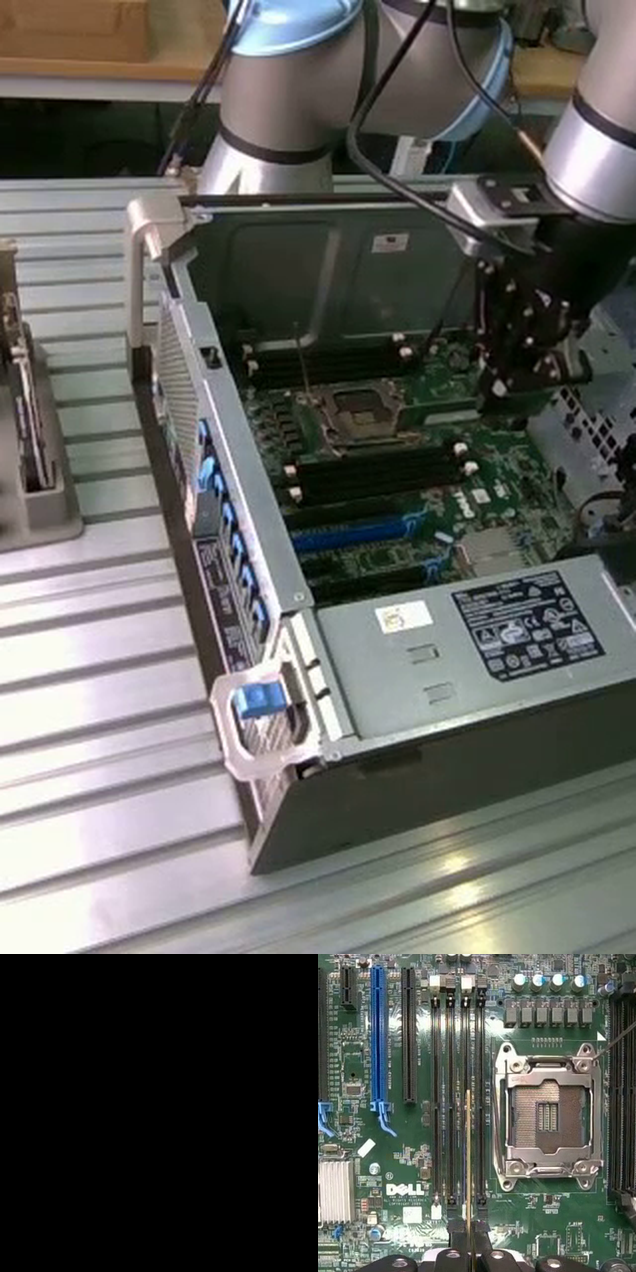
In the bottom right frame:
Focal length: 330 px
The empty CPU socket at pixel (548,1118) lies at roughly 0.23 m from the camera.
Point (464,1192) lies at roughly 0.22 m from the camera.
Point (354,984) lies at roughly 0.22 m from the camera.
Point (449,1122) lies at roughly 0.23 m from the camera.
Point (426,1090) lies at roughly 0.23 m from the camera.
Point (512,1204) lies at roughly 0.23 m from the camera.
